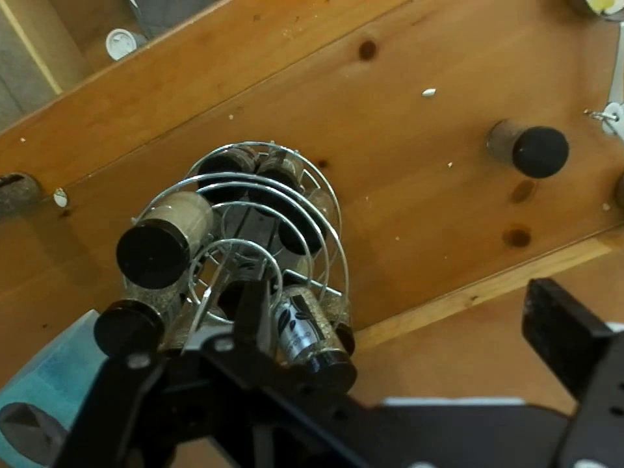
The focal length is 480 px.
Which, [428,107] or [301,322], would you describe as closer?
[301,322]

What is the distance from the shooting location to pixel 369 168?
1.642 feet

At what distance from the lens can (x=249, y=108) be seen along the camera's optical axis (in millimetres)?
483

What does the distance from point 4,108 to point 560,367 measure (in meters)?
1.422

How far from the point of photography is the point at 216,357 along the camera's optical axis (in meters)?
0.108

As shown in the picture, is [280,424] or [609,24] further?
[609,24]

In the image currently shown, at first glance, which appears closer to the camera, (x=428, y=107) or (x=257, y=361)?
(x=257, y=361)

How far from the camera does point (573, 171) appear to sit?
1.642 ft

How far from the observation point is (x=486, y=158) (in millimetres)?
496

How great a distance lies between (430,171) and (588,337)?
0.388m

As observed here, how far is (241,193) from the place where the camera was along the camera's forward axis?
1.204 ft

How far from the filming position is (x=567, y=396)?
0.361m

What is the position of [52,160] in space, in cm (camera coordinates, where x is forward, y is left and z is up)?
(50.8, 27.6, 7.9)

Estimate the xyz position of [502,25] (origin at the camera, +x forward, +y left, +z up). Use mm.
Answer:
(451, -179, 197)

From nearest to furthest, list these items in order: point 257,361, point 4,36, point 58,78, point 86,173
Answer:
point 257,361 < point 86,173 < point 58,78 < point 4,36

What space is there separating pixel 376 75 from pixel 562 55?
17.8cm

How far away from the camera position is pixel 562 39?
0.455 meters

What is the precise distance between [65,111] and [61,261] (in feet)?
0.555

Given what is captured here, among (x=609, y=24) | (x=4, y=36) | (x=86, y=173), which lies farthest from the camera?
(x=4, y=36)

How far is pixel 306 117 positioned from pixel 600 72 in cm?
28.9

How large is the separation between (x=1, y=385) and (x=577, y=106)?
0.737 metres

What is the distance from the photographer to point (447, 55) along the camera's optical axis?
0.461m

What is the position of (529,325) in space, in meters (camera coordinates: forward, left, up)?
(0.158, -0.072, -0.031)
